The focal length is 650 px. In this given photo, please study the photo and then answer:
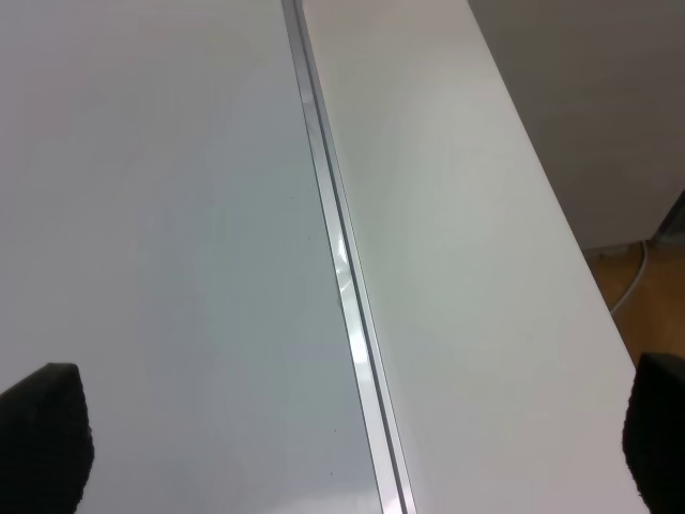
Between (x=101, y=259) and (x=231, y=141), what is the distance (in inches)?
5.29

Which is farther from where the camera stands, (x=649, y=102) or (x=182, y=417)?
(x=649, y=102)

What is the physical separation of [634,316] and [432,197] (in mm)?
946

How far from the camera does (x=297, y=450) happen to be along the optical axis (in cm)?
34.3

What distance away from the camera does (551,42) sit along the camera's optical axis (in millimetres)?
808

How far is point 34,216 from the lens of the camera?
43.8cm

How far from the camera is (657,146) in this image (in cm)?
102.2

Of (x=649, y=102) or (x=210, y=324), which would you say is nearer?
(x=210, y=324)

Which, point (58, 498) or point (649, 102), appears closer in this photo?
point (58, 498)

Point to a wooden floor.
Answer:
(642, 289)

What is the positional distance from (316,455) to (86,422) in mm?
235

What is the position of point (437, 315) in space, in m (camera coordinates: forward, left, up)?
(0.398, -0.056, -0.035)

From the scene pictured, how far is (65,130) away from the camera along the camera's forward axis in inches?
19.41

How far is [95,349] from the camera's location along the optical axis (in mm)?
377

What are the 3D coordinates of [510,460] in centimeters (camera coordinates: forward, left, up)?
(34.3, -8.6, -10.6)

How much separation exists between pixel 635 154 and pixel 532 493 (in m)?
0.84

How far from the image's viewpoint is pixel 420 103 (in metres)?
0.53

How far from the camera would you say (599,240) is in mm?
1260
